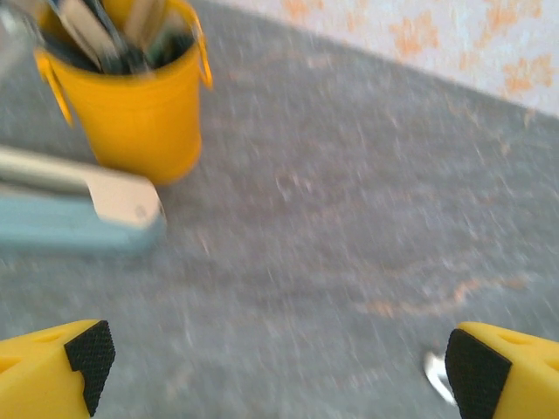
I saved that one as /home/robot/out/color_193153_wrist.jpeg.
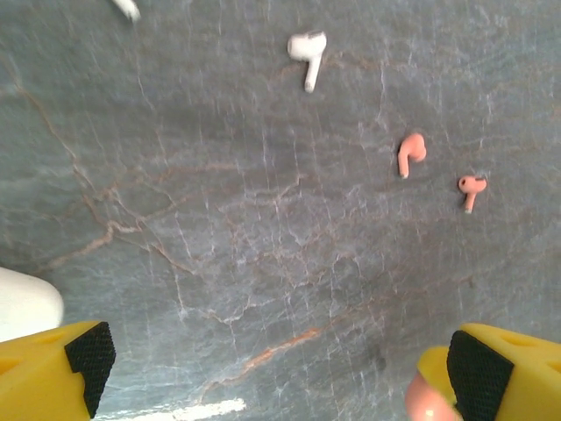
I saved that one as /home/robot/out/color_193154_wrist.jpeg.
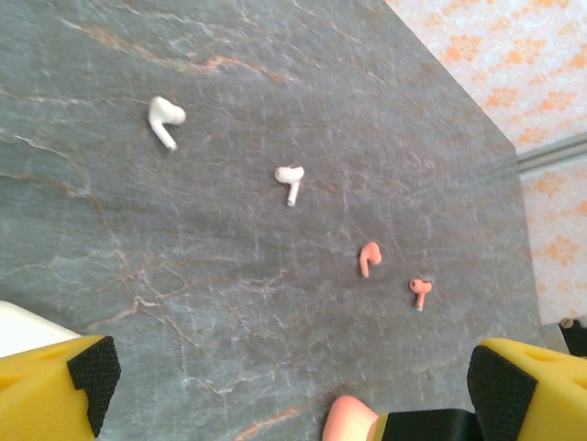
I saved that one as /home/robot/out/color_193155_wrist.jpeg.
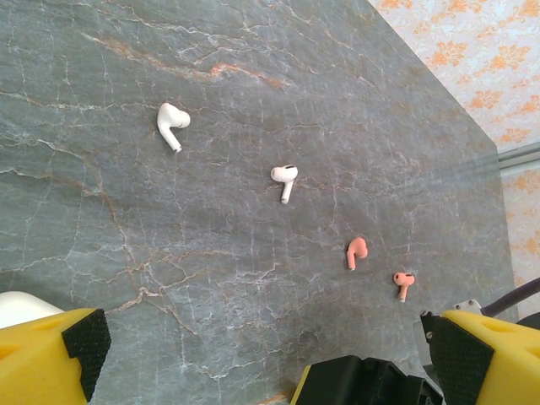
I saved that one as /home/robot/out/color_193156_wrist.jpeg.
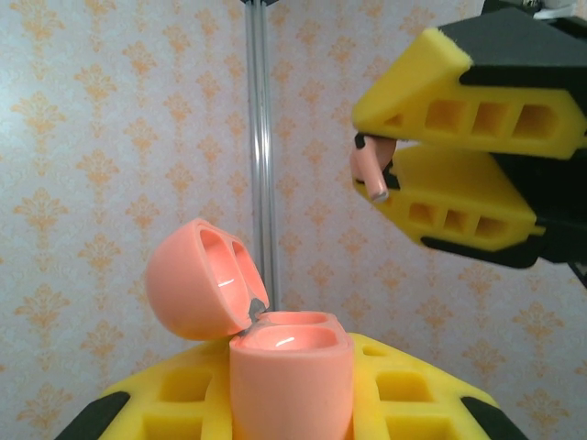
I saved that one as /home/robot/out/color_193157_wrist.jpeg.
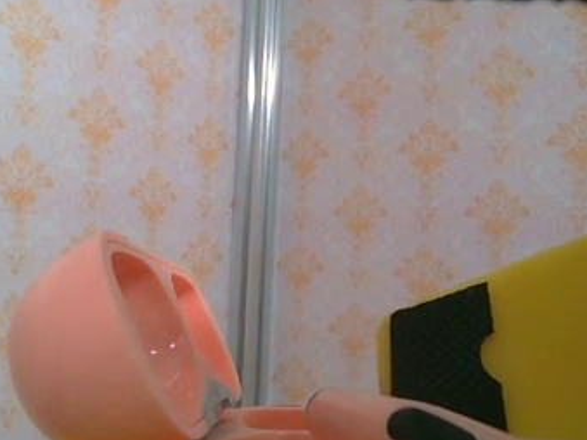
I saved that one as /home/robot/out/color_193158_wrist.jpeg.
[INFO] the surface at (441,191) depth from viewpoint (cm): 64.8
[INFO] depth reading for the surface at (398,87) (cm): 67.9
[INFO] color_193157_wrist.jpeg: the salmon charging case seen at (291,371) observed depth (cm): 5.1
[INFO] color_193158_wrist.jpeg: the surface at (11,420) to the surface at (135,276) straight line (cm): 53.2
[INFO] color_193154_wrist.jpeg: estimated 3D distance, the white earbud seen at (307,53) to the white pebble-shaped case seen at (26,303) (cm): 18.3
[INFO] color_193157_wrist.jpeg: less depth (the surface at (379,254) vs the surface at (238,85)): surface at (379,254)
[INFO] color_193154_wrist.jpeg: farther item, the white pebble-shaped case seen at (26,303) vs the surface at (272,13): surface at (272,13)
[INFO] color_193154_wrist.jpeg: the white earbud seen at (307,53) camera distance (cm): 20.0
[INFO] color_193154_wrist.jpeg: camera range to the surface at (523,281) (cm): 36.2
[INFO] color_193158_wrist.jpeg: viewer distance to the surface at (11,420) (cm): 53.8
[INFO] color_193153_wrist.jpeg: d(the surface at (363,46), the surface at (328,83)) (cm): 8.4
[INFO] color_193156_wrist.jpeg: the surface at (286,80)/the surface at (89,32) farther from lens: surface at (286,80)
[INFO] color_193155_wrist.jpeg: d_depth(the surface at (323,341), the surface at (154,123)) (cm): 5.7
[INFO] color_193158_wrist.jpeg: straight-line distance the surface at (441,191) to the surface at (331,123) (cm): 14.4
